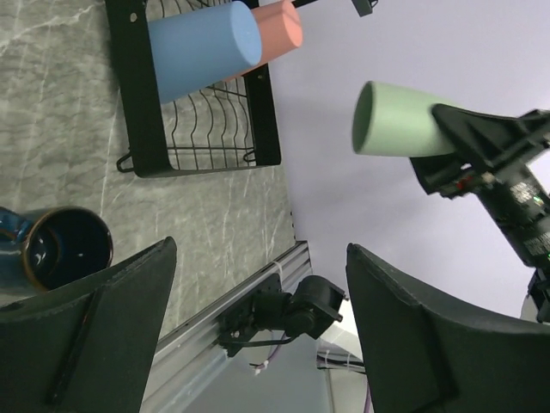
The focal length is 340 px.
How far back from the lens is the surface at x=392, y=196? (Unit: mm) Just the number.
739
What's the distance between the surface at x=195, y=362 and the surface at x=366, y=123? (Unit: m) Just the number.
0.369
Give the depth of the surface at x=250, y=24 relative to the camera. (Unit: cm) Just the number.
34.0
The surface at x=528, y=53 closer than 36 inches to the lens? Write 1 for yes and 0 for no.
1
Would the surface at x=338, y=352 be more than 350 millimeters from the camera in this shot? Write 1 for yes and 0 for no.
1
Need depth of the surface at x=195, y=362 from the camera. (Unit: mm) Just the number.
446
